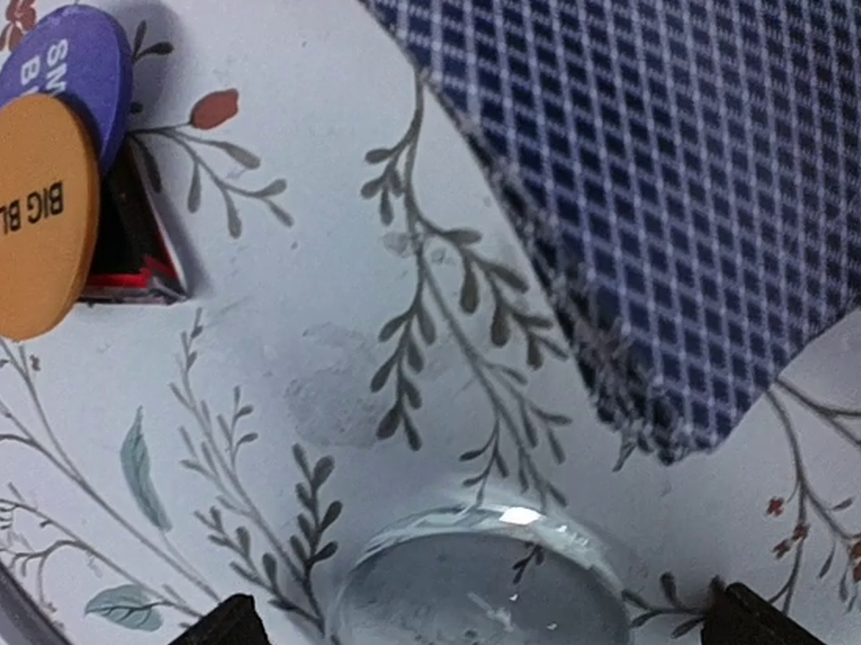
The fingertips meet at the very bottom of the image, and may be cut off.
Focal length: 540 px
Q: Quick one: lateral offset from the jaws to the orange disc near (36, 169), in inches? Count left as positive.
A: 3
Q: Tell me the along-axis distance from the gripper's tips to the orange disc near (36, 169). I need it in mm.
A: 17
